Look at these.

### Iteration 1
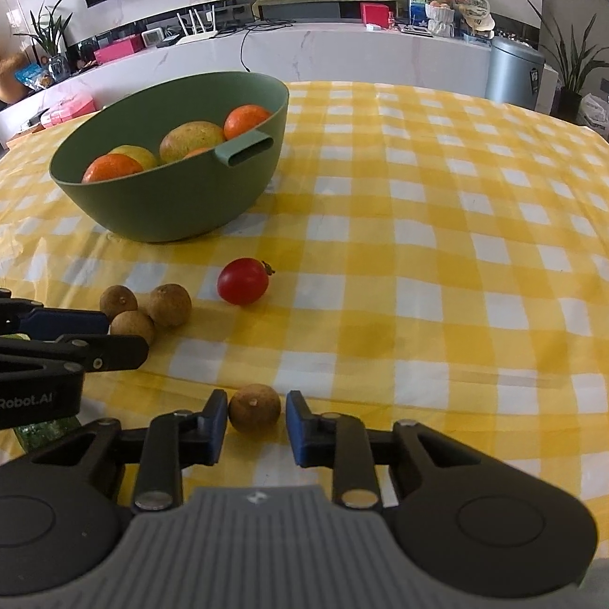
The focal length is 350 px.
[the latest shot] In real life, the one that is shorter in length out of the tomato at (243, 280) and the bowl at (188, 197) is the tomato.

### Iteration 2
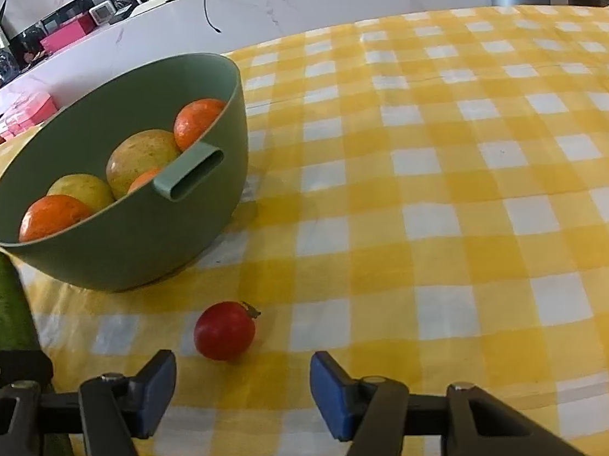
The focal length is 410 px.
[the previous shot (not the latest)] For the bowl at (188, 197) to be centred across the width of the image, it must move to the right.
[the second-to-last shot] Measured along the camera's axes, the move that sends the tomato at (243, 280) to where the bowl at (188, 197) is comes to 3.4 centimetres left, 5.2 centimetres up and 0.1 centimetres forward.
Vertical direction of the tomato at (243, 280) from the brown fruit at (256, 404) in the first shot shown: up
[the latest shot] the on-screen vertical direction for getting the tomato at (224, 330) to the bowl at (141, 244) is up
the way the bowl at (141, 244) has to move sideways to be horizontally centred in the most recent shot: right.
